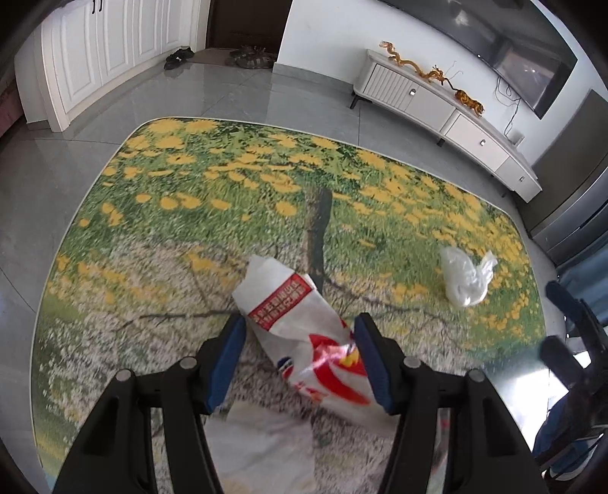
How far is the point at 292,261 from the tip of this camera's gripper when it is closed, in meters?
0.039

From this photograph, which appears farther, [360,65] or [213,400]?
[360,65]

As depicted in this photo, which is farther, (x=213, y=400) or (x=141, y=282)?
(x=141, y=282)

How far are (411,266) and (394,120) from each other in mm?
1632

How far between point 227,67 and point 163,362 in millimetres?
1978

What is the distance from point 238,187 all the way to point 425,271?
0.167 metres

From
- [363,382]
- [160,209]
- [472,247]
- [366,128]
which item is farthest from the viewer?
[366,128]

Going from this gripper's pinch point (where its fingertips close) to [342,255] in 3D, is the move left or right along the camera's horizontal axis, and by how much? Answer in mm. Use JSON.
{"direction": "right", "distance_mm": 30}

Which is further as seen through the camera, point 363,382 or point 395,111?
point 395,111

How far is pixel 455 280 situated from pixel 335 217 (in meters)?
0.105

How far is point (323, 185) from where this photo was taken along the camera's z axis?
194 millimetres

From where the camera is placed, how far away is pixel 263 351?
0.122 metres

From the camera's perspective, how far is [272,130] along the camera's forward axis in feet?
0.712

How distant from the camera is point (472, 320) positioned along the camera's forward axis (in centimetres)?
16.6

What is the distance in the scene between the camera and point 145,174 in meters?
0.158

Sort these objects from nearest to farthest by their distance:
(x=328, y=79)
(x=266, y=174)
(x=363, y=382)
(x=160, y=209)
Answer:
(x=363, y=382) < (x=160, y=209) < (x=266, y=174) < (x=328, y=79)

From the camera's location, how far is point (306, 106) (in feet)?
3.738

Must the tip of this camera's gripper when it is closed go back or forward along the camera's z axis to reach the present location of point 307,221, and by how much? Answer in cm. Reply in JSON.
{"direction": "forward", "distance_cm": 4.1}

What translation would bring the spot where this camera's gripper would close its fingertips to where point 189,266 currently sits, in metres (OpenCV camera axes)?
(-0.069, -0.028, 0.004)

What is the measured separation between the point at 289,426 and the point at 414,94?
1581 millimetres

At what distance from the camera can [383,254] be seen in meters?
0.174

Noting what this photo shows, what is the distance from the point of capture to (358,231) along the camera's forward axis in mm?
179

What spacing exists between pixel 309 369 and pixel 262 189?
135mm

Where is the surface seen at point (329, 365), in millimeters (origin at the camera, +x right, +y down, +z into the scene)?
(14, 52, 103)

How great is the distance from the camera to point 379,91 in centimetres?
108.9

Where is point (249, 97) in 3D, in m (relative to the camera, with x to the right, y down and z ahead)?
(-0.288, -0.895, 1.076)

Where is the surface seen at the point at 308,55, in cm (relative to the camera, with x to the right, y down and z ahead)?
(5.3, -141.7, 119.0)
